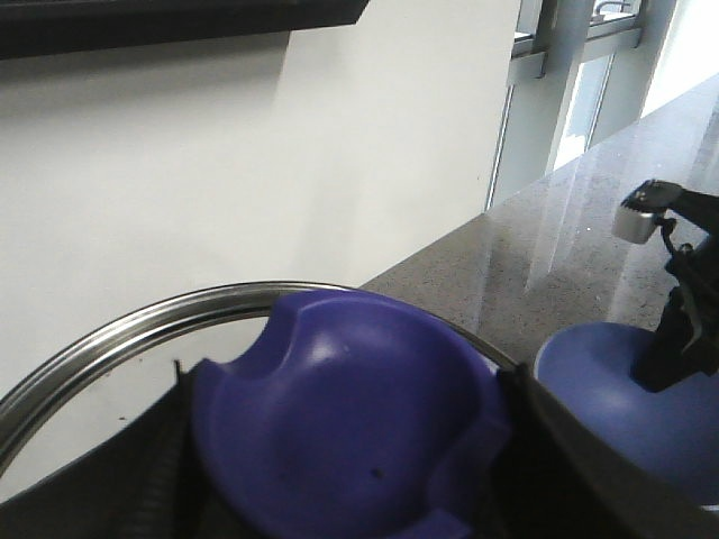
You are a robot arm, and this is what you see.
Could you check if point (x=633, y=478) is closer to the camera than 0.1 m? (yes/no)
Yes
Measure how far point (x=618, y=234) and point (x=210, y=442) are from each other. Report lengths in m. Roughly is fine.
Somewhere around 0.38 m.
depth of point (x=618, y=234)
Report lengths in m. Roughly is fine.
It's roughly 0.41 m from the lens.
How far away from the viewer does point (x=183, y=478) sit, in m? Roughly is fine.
Looks like 0.09 m.
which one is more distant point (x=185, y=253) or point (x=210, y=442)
Point (x=185, y=253) is further.
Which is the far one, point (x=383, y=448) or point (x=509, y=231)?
point (x=509, y=231)
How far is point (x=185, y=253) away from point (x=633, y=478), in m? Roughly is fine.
Best guess: 0.39 m.
